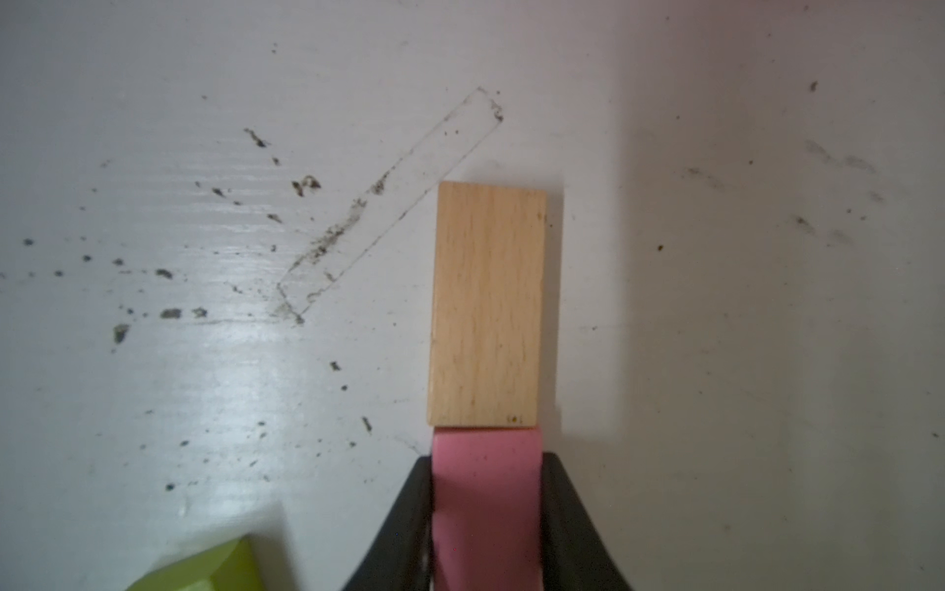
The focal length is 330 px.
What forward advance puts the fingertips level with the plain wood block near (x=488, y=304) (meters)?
0.012 m
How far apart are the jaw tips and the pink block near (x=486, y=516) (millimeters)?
13 mm
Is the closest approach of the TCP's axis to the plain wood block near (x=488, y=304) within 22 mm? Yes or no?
no
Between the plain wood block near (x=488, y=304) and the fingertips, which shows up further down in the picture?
the fingertips
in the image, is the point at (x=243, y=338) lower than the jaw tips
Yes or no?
no
